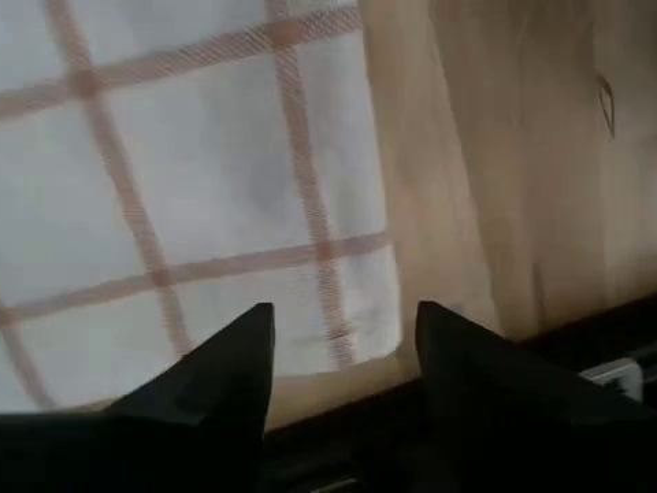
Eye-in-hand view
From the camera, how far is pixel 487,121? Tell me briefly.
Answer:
About 5.5 in from the camera.
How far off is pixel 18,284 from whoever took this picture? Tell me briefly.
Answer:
Pixel 18,284 sits about 5.6 in away.
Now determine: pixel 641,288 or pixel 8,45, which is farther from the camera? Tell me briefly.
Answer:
The more distant is pixel 641,288.
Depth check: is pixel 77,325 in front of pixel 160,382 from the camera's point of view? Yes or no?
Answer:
No
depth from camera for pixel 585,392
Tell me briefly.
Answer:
Around 2.5 in.
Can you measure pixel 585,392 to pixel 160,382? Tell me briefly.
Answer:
It's about 2.4 in.
